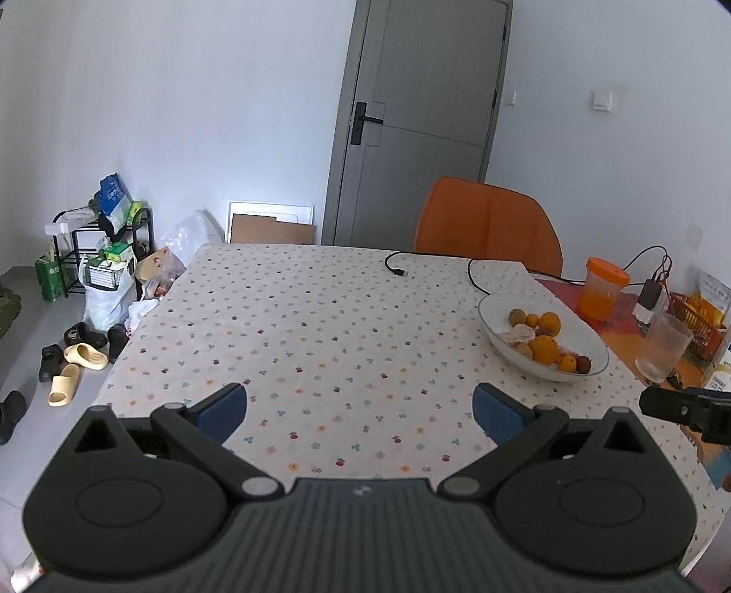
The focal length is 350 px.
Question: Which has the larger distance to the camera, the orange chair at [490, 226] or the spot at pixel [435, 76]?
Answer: The spot at pixel [435, 76]

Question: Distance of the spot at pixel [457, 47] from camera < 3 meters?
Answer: Yes

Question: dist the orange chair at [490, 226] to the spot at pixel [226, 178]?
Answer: 1.37 meters

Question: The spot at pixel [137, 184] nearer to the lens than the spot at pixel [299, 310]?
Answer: No

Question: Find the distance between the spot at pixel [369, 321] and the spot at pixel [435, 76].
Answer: 1.68 meters

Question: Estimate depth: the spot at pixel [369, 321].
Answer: 0.45 meters

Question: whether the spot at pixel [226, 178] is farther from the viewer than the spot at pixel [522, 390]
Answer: Yes

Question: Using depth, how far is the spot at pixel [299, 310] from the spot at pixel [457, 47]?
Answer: 1.83 meters

